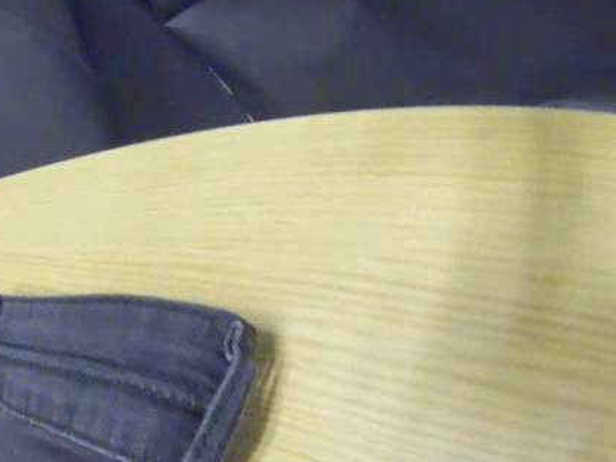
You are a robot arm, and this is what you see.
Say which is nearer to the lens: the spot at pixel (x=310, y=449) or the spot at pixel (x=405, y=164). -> spot at pixel (x=310, y=449)
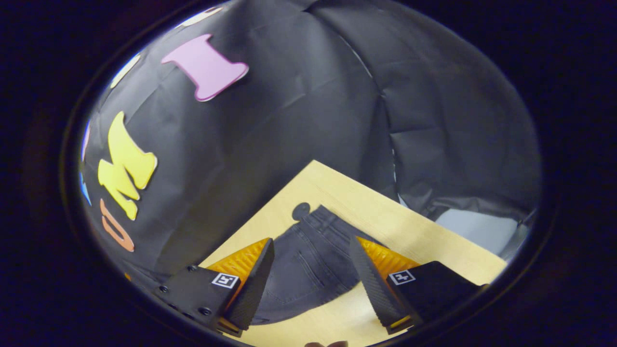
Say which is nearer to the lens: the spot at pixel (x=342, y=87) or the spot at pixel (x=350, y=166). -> spot at pixel (x=342, y=87)
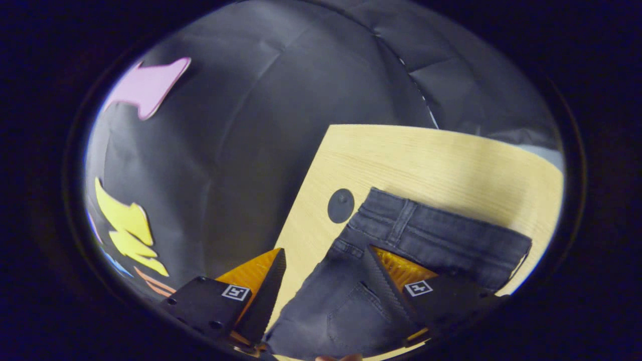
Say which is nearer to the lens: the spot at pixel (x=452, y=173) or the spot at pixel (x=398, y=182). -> spot at pixel (x=452, y=173)
